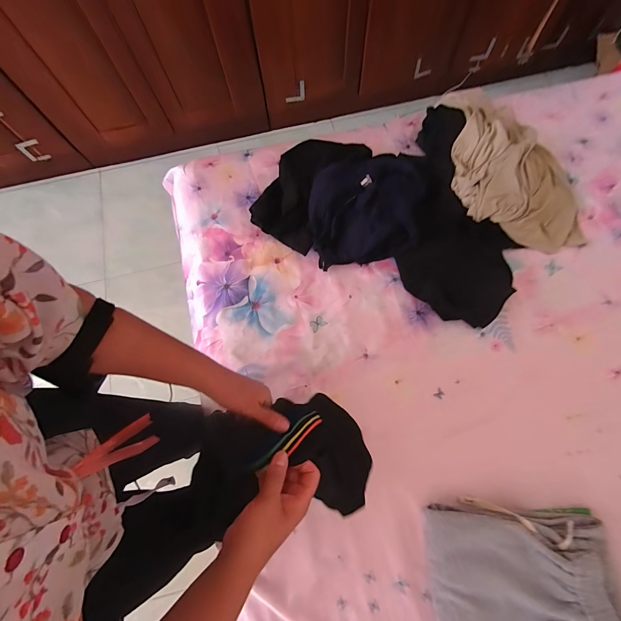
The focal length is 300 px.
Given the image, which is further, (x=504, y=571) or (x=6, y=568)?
(x=504, y=571)

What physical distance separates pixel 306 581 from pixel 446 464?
34.9 centimetres

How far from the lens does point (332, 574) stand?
22.18 inches

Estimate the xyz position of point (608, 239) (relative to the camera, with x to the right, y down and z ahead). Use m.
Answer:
(0.757, -0.181, 0.766)

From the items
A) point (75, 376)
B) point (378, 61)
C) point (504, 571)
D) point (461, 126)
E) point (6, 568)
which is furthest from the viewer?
point (378, 61)

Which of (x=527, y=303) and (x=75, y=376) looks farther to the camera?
(x=527, y=303)

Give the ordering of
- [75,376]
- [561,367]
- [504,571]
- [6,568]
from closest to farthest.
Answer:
1. [6,568]
2. [75,376]
3. [504,571]
4. [561,367]

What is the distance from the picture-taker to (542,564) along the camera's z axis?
530mm

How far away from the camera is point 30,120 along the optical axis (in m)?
1.190

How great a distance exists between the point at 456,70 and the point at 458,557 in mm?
2026

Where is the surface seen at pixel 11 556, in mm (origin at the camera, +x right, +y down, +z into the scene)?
(-176, 145, 177)

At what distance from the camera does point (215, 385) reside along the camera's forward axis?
1.273ft

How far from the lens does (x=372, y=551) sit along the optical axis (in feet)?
1.887

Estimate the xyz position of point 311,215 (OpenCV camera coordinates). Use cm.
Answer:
(0.4, -22.5, 71.3)

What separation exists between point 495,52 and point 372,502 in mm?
2080

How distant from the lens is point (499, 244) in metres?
0.735

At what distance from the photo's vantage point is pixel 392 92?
1.524 m

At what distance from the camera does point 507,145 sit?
0.776 metres

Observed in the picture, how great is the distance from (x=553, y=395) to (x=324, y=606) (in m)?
0.627

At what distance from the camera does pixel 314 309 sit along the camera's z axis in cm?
71.5

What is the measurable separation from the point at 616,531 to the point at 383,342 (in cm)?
58.2

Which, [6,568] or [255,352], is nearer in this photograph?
[6,568]

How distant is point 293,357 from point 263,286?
0.628 feet
